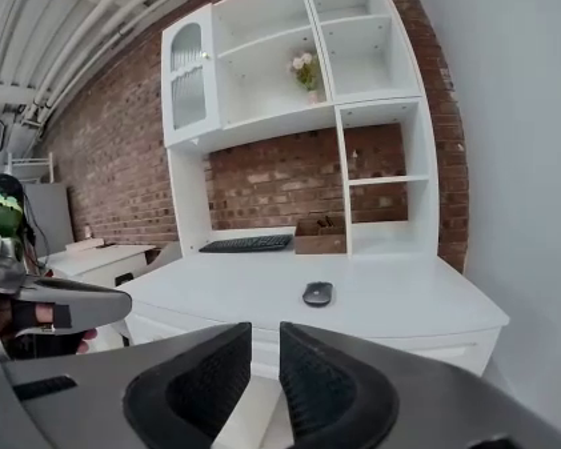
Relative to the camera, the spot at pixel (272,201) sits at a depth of 1030 mm.
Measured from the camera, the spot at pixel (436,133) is 773 mm away.
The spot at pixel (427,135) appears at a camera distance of 532 mm.
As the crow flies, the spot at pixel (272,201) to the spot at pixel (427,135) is 725 mm.
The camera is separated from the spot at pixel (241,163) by 1038 mm.
